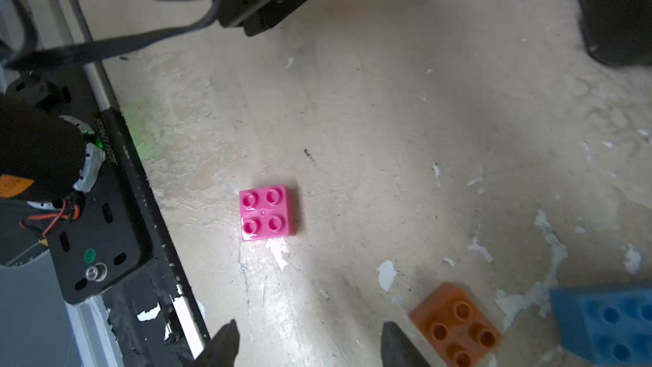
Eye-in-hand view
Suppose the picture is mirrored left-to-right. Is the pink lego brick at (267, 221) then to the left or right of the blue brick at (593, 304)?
right
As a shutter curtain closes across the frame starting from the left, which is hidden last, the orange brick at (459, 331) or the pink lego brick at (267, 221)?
the orange brick
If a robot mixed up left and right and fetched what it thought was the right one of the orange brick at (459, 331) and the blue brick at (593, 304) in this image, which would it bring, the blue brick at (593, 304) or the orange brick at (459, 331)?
the orange brick
